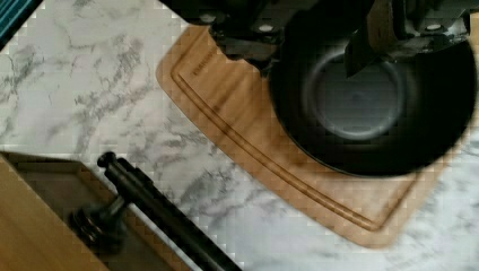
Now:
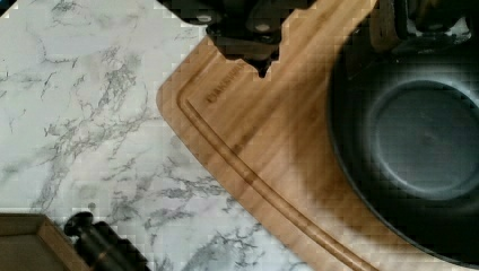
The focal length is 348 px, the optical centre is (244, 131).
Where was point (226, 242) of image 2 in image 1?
[211, 176]
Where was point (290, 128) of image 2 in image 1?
[255, 92]
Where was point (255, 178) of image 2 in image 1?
[230, 130]
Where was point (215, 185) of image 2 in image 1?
[202, 137]
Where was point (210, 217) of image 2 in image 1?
[199, 159]
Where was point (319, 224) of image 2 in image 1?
[275, 160]
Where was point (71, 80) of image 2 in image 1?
[92, 61]
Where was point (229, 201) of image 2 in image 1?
[213, 148]
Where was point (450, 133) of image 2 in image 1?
[372, 91]
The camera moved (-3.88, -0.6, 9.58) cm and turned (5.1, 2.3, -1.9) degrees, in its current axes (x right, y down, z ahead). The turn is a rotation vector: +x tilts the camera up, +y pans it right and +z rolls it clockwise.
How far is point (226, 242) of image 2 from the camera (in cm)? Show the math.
Match in image 1: (211, 176)
Lens distortion: small
Without the rotation = (211, 176) rotated by (-5.1, -2.3, 1.9) degrees = (194, 207)
Disparity in y = 207 - 242 = -35 px
Pixels from centre = 207 - 131 = 76 px
Depth = (focal length * move down - pixels from centre * move ahead) / disparity = (348 * (-0.6) - 76 * 9.58) / (-35) = (-208.8 - 728.08) / (-35) = -936.88 / (-35) = 26.8 cm
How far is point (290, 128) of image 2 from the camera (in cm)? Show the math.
Match in image 1: (255, 92)
Lens distortion: small
Without the rotation = (255, 92) rotated by (-5.1, -2.3, 1.9) degrees = (242, 123)
Disparity in x = 242 - 290 = -48 px
Pixels from centre = 242 - 244 = -2 px
Depth = (focal length * move right - pixels from centre * move ahead) / disparity = (348 * (-3.88) - (-2) * 9.58) / (-48) = (-1350.24 - (-19.16)) / (-48) = -1331.08 / (-48) = 27.7 cm
